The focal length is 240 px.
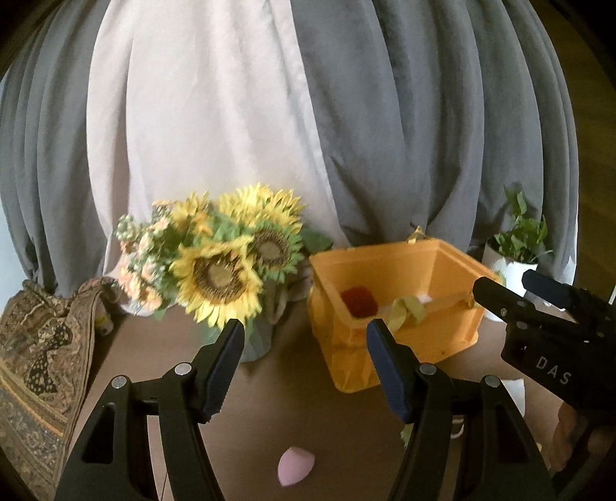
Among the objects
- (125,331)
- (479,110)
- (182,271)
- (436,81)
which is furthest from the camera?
(125,331)

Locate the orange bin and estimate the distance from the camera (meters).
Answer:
[439,332], 0.298 meters

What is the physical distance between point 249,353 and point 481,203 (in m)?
0.603

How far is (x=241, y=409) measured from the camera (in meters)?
0.282

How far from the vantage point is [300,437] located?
0.244 metres

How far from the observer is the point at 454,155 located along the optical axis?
0.363 metres

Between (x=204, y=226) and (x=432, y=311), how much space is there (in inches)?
10.86

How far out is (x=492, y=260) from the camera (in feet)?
1.194

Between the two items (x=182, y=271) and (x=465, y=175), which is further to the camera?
(x=465, y=175)

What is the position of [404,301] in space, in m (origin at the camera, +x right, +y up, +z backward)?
(0.112, -0.045, -0.249)

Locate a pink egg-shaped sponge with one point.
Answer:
(295,466)

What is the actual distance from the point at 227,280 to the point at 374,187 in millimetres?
318

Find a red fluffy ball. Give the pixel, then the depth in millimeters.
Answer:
[359, 301], 391 millimeters

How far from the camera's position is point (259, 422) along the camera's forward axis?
10.34 inches

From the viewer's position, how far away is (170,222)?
0.769ft

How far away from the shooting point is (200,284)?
0.220 m

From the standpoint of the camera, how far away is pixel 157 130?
29.6 cm

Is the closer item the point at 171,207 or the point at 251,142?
the point at 171,207

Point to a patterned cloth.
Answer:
[39,347]

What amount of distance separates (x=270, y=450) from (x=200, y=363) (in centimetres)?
24.8

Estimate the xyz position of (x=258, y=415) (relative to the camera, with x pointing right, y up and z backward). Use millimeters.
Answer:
(-64, -213, -274)
